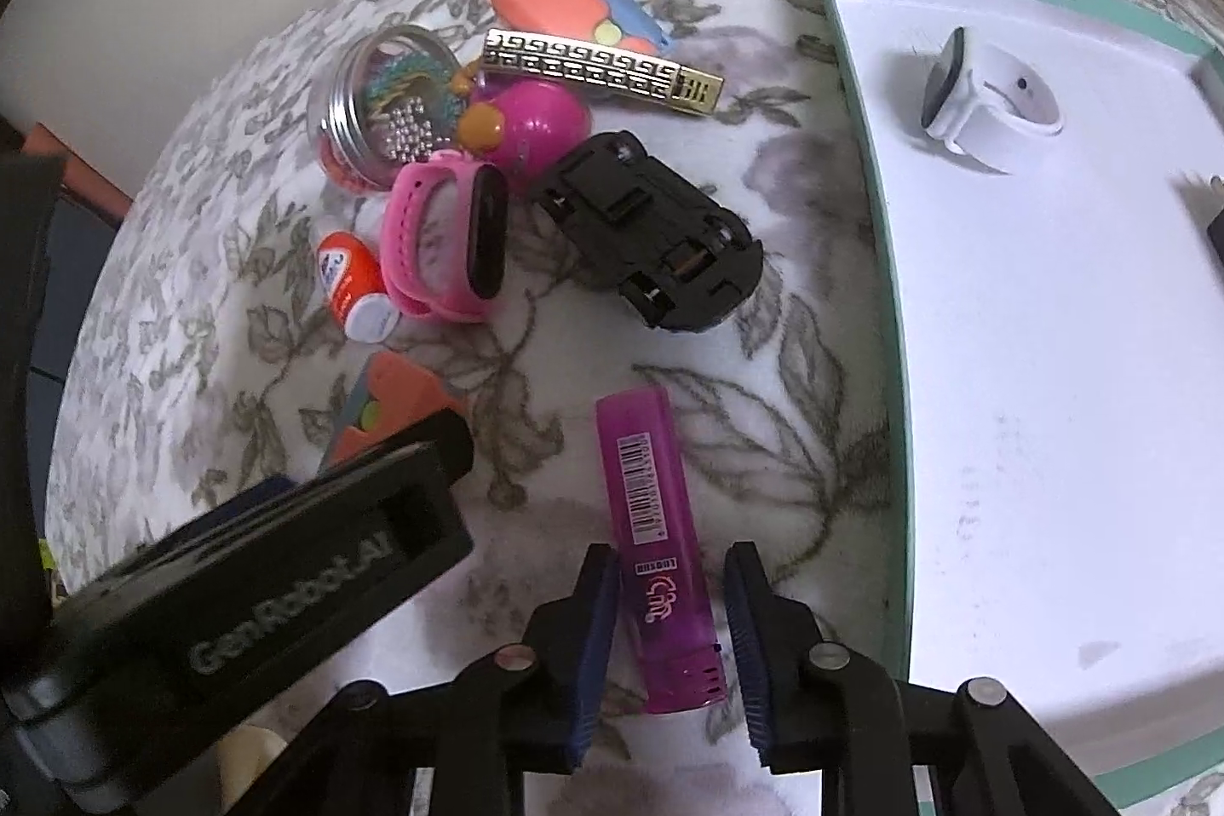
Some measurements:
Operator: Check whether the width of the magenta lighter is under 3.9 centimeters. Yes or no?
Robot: Yes
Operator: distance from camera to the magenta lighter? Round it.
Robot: 12 centimeters
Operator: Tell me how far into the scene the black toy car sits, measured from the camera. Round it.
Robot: 13 centimeters
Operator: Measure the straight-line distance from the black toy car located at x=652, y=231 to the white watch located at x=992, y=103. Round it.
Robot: 11 centimeters
